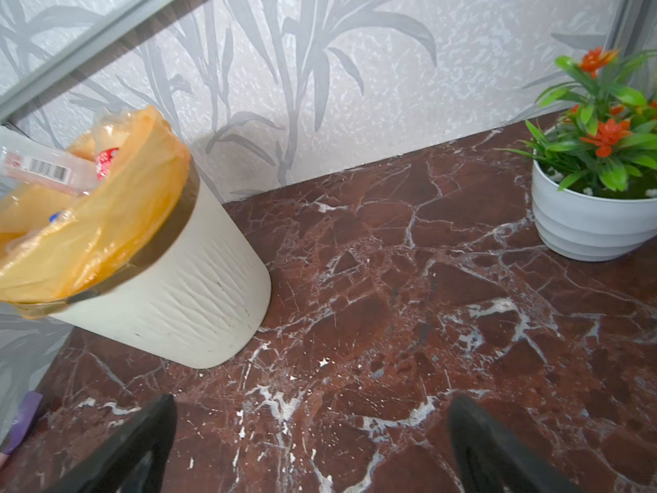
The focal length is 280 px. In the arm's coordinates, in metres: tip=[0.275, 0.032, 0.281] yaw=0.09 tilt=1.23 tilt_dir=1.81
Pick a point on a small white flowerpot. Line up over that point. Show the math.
Small white flowerpot: pixel (590, 228)
Where the gripper would land: (416, 479)
Offset right in the picture ≈ 0.223 m
Offset up in the picture ≈ 0.175 m
Picture right, in the arm's axes = (cos(yaw), sin(yaw)) = (cos(0.09), sin(0.09)) = (0.996, 0.090)
Picture up, in the arm's axes = (-sin(yaw), cos(yaw)) = (-0.090, 0.996)
Move = offset right × picture right + offset up × picture up = 0.223 × (0.996, 0.090) + 0.175 × (-0.090, 0.996) = (0.206, 0.194) m
Target = tip + move = (0.275, 0.032) + (0.206, 0.194) = (0.481, 0.226) m
Distance to move = √(0.206² + 0.194²) = 0.283 m
Lined up before the move (within 0.02 m)? 0.283 ≥ 0.02, so no
